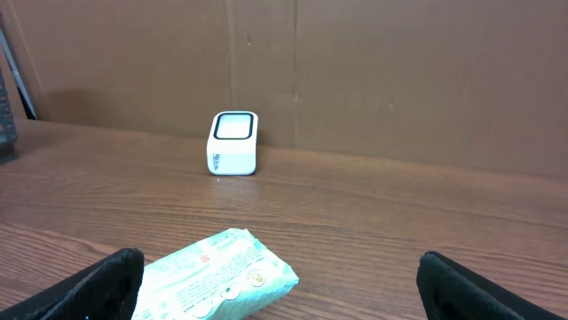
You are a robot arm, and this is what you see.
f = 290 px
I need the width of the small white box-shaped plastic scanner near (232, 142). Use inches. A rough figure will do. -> 3 in
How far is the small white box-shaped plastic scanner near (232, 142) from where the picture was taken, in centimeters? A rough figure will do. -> 52 cm
